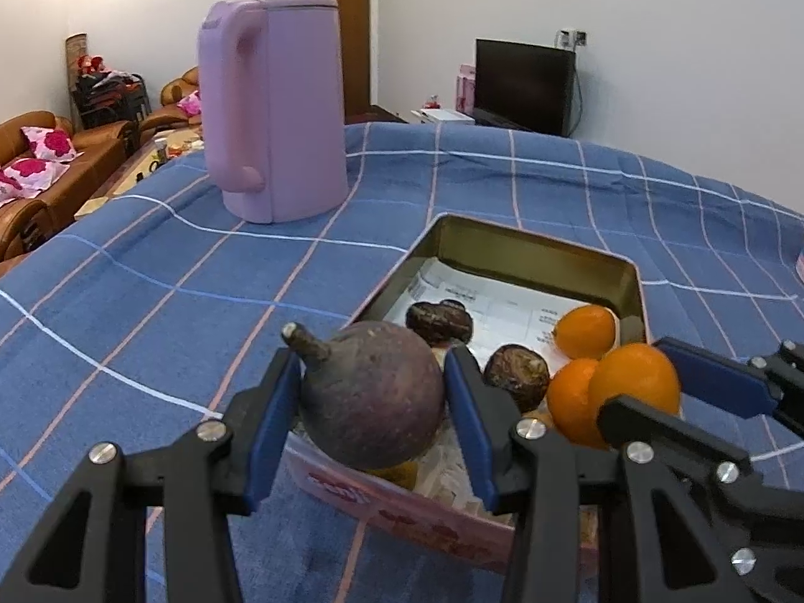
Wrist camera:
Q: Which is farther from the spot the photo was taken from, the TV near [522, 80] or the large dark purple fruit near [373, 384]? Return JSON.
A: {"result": "TV"}
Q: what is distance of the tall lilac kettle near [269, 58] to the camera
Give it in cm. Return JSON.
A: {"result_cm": 28.1}
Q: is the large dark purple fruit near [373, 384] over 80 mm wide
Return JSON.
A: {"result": false}
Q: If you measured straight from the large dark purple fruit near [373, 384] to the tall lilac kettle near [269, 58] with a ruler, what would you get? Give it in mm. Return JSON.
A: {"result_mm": 286}
